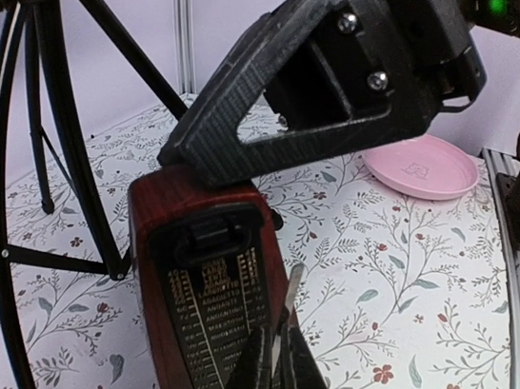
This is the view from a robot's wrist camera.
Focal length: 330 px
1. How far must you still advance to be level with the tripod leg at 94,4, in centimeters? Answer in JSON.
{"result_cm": 13.9}
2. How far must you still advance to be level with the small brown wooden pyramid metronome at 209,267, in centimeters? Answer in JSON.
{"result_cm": 0.6}
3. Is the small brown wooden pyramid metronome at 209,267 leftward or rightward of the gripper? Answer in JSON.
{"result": "left"}
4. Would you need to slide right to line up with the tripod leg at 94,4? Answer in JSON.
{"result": false}
